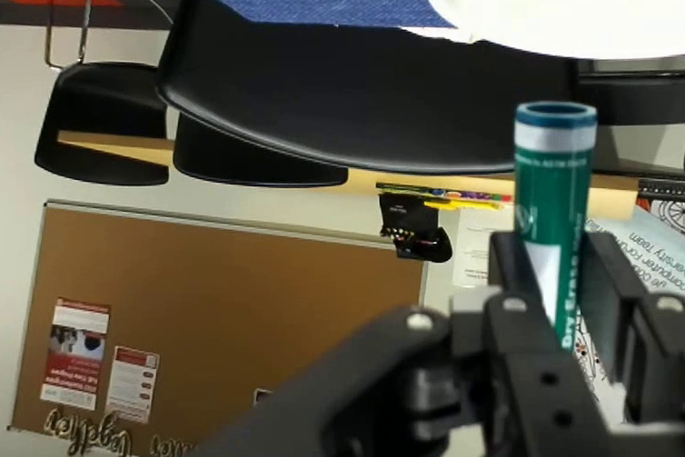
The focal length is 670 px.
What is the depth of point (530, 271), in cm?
14.5
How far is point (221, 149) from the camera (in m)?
1.503
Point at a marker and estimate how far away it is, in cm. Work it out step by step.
Pixel: (555, 191)
Opposite edges: (514, 220), (584, 227)
Span in the image = √((584 - 514)² + (227 - 220)²) = 70 px
Physical span ≈ 1.6 cm
Depth = focal length · physical span / span in the image = 670 · 1.6 / 70 = 15.3 cm
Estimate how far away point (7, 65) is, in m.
2.967
